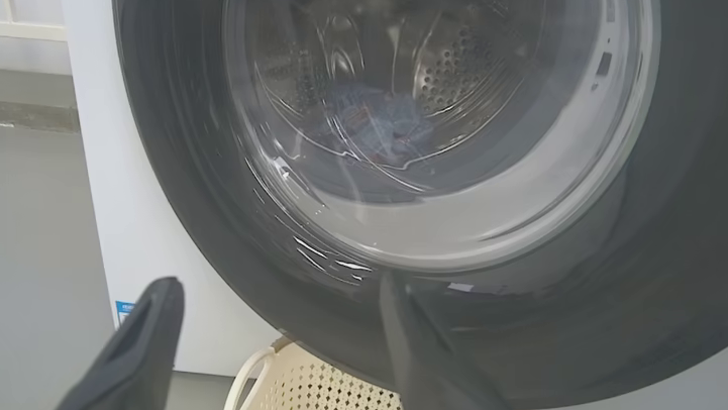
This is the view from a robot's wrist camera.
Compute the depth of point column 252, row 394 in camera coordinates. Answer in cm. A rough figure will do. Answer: 49 cm
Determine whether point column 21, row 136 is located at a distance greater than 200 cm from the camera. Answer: No
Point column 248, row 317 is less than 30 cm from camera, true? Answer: No
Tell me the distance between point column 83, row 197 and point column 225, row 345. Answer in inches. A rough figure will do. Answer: 22 in
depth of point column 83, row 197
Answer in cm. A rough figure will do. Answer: 94 cm
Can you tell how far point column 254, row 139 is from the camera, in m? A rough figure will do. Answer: 0.47 m
